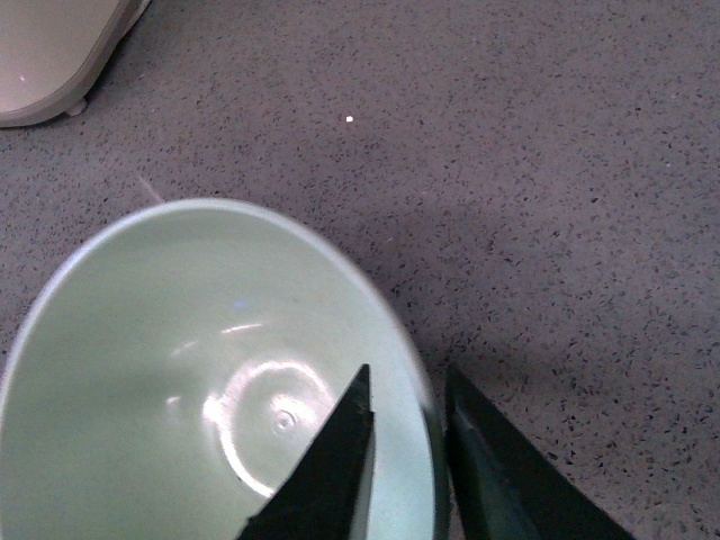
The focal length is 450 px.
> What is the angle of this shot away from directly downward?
26 degrees.
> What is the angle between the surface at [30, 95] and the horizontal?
90 degrees.
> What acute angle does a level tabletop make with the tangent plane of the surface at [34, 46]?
90 degrees.
